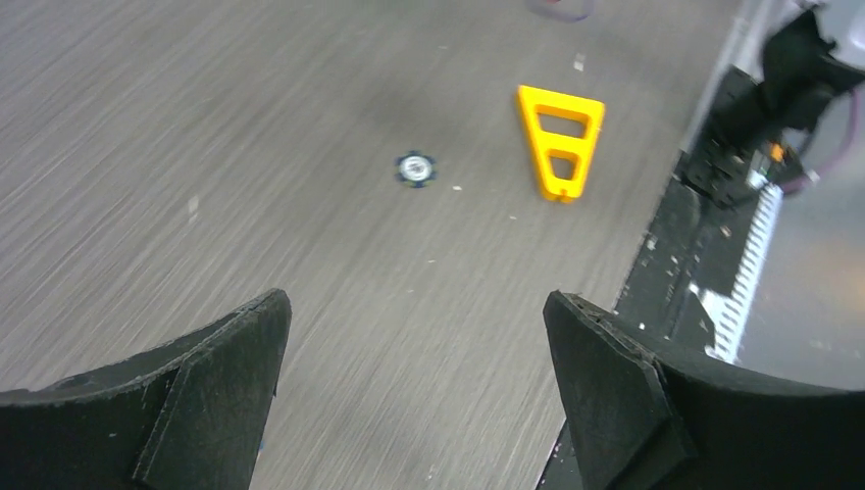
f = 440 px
Prompt: If I exchange the positions of the poker chip at (415, 165) and the yellow triangle, which way does the yellow triangle travel in this photo, left or right?
Response: Left

Prompt: If this photo were rotated 90 degrees clockwise, would the yellow triangle end up below or above the poker chip at (415, 165)?
Response: Below

